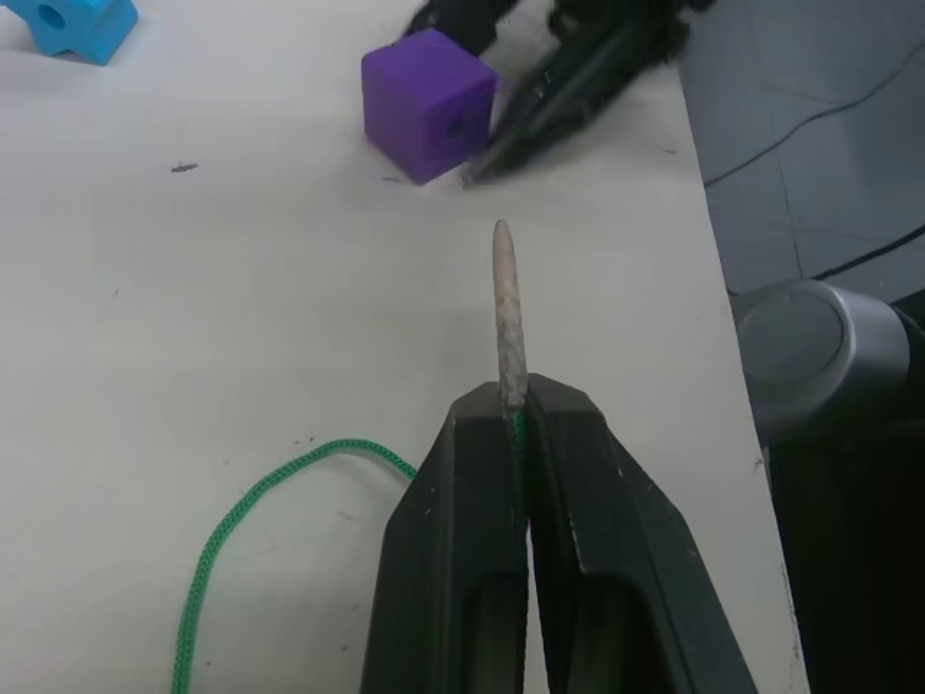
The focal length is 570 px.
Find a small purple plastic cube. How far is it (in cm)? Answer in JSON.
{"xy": [428, 93], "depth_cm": 16.0}
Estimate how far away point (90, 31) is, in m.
0.187
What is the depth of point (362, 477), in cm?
13.4
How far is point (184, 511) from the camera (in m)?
0.124
